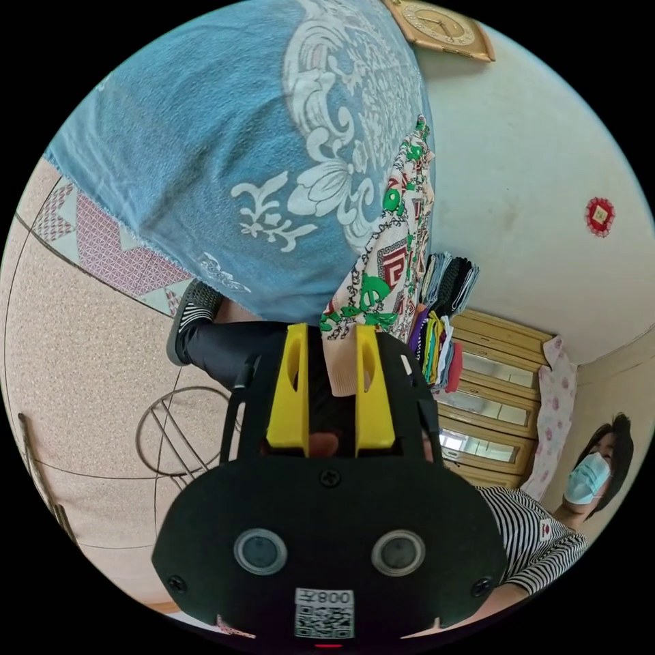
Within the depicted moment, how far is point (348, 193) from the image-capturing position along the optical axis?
8.7 centimetres

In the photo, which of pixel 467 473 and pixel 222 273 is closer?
pixel 222 273

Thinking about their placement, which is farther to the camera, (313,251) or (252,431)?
(313,251)

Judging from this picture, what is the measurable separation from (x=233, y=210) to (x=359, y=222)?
7.4cm

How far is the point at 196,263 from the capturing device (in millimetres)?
162

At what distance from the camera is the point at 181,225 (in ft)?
0.311

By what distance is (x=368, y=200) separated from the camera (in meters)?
0.101

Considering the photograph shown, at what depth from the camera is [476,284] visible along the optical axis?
1228 millimetres

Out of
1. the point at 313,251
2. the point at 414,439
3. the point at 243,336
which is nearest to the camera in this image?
the point at 414,439

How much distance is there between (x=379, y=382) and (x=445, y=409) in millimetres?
1738

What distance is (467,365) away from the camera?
1.421m

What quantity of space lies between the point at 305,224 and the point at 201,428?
2.502 feet

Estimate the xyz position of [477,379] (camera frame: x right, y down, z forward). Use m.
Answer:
(1.284, 0.397, 1.341)

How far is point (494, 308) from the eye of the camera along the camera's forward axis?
53.41 inches

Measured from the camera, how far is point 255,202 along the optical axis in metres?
0.076

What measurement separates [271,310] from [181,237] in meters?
0.148

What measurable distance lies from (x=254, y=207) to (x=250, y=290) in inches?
4.98

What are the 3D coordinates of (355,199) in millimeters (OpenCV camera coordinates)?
(14, -76, 93)

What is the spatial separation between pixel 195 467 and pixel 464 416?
6.111 ft

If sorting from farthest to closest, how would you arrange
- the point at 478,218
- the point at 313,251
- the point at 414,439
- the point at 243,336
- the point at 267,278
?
1. the point at 478,218
2. the point at 243,336
3. the point at 267,278
4. the point at 313,251
5. the point at 414,439

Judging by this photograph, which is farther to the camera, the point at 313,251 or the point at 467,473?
the point at 467,473

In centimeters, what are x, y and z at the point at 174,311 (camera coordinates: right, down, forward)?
(-40.9, -5.7, 40.1)

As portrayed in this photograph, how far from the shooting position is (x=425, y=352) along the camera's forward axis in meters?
0.861
